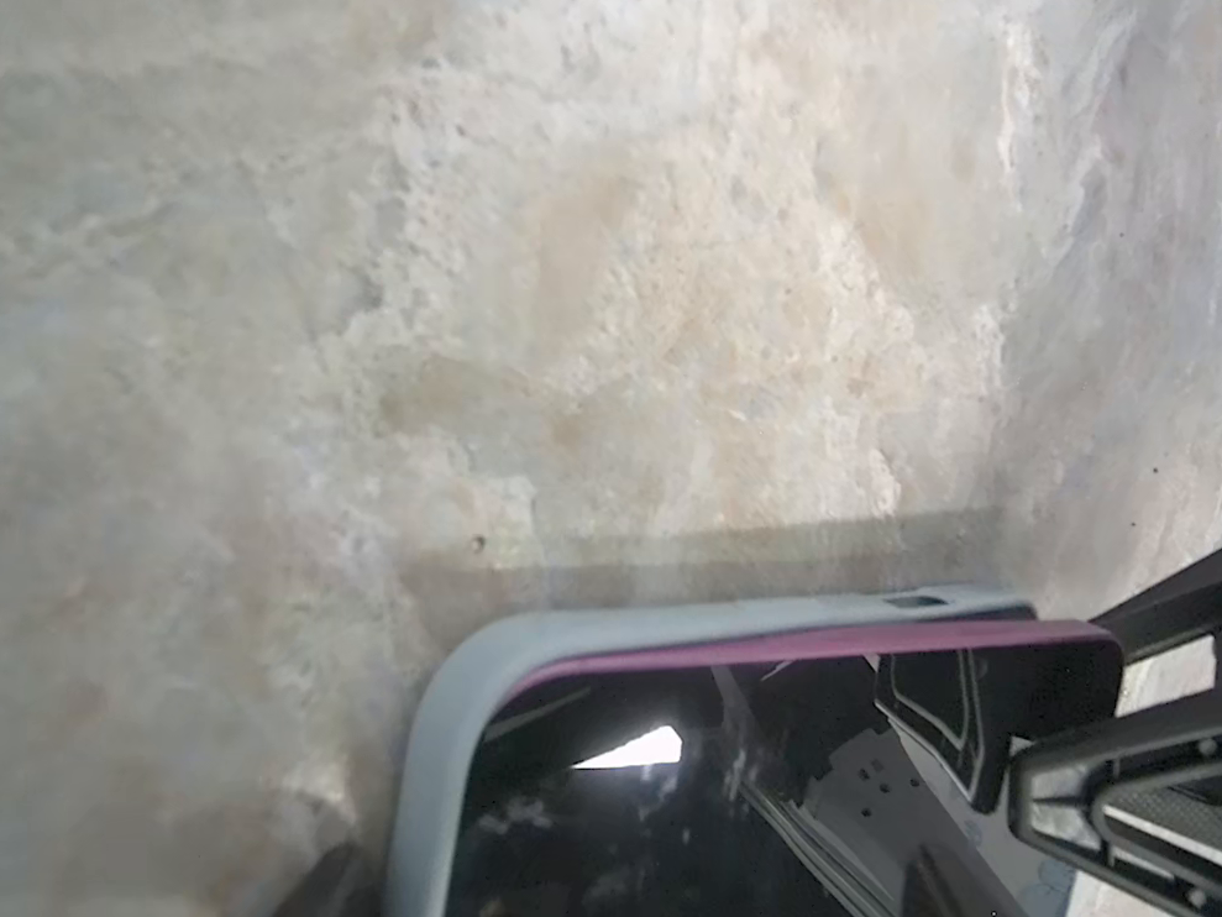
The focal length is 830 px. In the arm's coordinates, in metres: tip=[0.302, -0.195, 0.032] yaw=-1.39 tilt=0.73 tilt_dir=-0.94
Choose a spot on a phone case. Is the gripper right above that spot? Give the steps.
Phone case: at (423, 798)
Spot straight below the gripper: (582, 849)
Offset right in the image ≈ -0.016 m
Offset up in the image ≈ 0.010 m
Image right, in the arm's axes = (cos(yaw), sin(yaw)) = (cos(-1.39), sin(-1.39)) = (0.180, -0.984)
Image up, in the arm's axes = (-sin(yaw), cos(yaw)) = (0.984, 0.180)
Move = offset right × image right + offset up × image up = -0.016 × (0.180, -0.984) + 0.010 × (0.984, 0.180) = (0.007, 0.018) m
New position = tip + move = (0.302, -0.195) + (0.007, 0.018) = (0.309, -0.177) m
Distance to move = √(0.007² + 0.018²) = 0.019 m
Lined up (within 0.02 m)? 0.019 < 0.02, so yes
